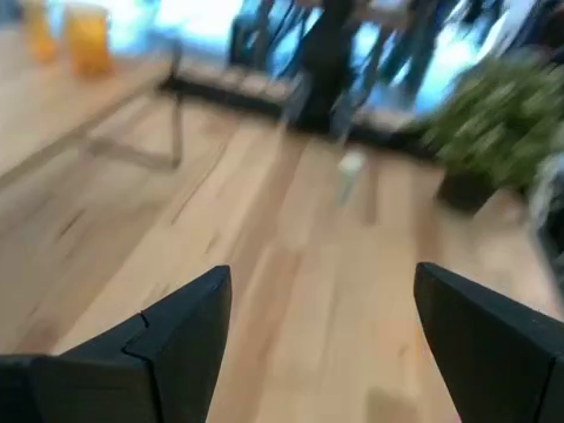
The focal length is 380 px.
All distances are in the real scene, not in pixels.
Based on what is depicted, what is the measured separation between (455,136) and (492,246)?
0.171 m

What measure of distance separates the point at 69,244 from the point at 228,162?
0.813ft

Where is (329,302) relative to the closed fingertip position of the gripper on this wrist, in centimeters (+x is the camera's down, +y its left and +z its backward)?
(7.6, -3.8, -29.2)

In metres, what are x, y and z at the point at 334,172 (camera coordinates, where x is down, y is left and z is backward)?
(-0.062, -0.083, -0.601)

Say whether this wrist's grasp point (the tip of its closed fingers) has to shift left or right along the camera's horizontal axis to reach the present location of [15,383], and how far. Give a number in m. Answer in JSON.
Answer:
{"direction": "left", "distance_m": 0.037}

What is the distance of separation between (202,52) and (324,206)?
298.1 centimetres

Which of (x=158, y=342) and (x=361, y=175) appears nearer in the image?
(x=158, y=342)

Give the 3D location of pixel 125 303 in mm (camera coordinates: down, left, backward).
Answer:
(87, 148, -360)

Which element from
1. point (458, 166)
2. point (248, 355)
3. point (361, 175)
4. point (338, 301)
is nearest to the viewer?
point (248, 355)

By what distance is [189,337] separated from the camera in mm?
74

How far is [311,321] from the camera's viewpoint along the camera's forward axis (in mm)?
380

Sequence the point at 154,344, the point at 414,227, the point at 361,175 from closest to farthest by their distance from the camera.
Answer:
the point at 154,344
the point at 414,227
the point at 361,175

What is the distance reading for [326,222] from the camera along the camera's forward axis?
0.502 meters

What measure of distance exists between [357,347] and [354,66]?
0.447 metres

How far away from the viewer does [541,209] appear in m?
0.580

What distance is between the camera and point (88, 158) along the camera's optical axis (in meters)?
0.526

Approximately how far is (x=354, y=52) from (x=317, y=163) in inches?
7.28

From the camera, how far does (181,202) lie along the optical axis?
48.6cm

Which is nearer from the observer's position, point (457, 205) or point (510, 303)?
point (510, 303)

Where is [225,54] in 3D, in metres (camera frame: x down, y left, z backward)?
(-1.288, 0.467, -3.135)

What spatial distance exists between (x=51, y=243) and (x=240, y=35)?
7.893 ft

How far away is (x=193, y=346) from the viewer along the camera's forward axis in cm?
7.6

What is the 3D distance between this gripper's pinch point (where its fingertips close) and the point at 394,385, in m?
0.284

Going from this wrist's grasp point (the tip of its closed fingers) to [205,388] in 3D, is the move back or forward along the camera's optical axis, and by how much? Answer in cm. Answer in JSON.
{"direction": "back", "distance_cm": 2.6}

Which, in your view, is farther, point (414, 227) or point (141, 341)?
point (414, 227)

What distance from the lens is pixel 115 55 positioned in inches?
16.93

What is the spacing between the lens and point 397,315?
403mm
